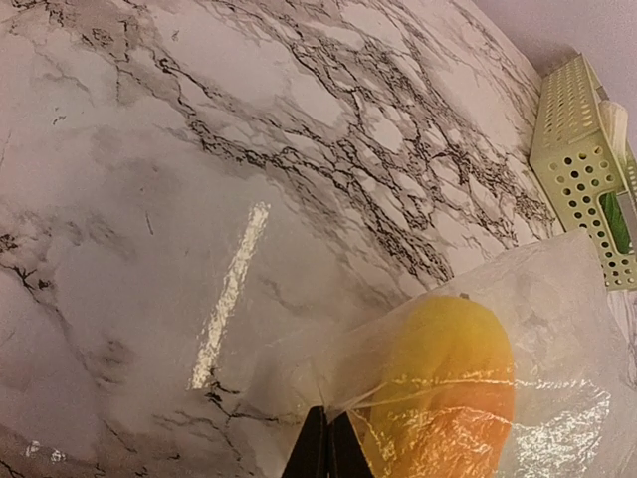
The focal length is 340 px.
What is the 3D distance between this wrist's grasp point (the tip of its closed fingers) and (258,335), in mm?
42

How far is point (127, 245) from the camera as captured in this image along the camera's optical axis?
4.02 inches

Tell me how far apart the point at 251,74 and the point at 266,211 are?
2.71 inches

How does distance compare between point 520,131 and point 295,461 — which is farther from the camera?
point 520,131

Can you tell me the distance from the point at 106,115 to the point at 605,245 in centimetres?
40.2

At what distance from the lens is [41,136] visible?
9.0 centimetres

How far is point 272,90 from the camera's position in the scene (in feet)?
0.478

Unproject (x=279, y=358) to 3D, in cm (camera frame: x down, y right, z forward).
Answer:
(4.2, -1.7, 12.0)

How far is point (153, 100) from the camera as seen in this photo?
116 mm

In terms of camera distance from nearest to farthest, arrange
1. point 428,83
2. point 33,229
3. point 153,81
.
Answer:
1. point 33,229
2. point 153,81
3. point 428,83

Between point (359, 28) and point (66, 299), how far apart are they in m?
0.221

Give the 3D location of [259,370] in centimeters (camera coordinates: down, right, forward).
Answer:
(4.6, -2.4, 11.6)

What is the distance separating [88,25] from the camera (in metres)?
0.104

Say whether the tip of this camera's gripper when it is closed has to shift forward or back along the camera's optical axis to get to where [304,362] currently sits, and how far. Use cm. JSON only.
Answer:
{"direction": "forward", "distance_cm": 3.2}

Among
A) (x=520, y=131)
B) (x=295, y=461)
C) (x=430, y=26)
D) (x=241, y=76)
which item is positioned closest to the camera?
(x=295, y=461)

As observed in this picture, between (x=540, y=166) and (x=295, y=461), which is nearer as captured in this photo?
(x=295, y=461)

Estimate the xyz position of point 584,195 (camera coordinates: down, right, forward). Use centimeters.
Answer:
(-4.6, 24.0, 24.4)

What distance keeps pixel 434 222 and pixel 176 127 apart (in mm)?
138

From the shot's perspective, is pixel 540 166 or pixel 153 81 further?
pixel 540 166

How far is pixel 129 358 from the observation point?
94 mm

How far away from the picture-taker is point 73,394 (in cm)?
8.1

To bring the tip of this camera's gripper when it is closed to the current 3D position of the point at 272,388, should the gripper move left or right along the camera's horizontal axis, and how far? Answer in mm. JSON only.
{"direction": "left", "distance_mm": 21}

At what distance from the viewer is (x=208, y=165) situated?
12.3cm

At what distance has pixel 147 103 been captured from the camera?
0.114m

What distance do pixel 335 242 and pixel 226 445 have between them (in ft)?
0.306

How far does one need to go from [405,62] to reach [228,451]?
24.5cm

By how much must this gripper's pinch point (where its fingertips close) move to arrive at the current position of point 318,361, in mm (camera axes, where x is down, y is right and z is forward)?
(-7, -4, 34)
